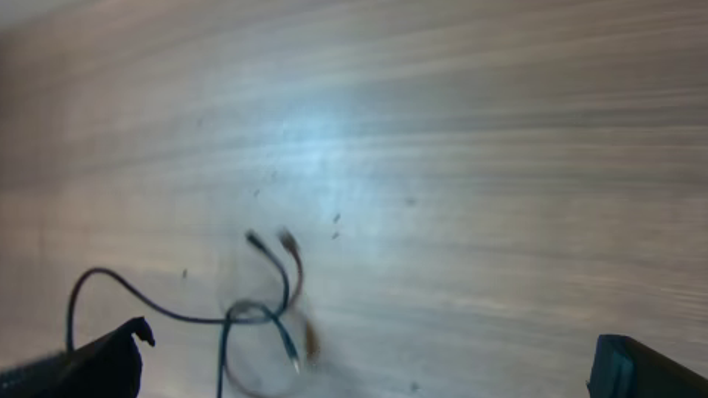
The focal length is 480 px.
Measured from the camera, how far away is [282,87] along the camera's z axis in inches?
19.95

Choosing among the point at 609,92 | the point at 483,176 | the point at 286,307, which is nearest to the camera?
the point at 609,92

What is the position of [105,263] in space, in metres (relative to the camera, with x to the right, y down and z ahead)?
(-0.339, 0.087, 0.667)

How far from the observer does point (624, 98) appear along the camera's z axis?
33.9 centimetres

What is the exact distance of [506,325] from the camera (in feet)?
1.26

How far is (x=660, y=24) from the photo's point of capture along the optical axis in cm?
32.7

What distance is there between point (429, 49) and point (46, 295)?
68.4 centimetres

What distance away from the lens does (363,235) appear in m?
0.45

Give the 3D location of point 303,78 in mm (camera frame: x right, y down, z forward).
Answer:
(-52, -124, 493)

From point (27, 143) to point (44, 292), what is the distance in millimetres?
241

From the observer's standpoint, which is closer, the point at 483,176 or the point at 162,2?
the point at 483,176

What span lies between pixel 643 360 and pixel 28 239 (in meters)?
0.89

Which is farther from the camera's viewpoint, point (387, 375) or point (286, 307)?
point (286, 307)

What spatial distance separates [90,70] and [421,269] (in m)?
0.57

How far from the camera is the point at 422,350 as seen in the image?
1.383 feet

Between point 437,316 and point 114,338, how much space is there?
13.92 inches

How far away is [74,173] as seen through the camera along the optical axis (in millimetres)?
710

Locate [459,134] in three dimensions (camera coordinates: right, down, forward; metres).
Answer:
(0.091, -0.055, 0.405)

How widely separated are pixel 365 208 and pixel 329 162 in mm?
61

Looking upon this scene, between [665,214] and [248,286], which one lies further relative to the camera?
[248,286]

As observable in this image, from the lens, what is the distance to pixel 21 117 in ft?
2.61

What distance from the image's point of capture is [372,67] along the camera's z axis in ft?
1.48

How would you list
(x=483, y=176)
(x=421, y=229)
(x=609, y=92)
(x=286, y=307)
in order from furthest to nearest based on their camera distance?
1. (x=286, y=307)
2. (x=421, y=229)
3. (x=483, y=176)
4. (x=609, y=92)
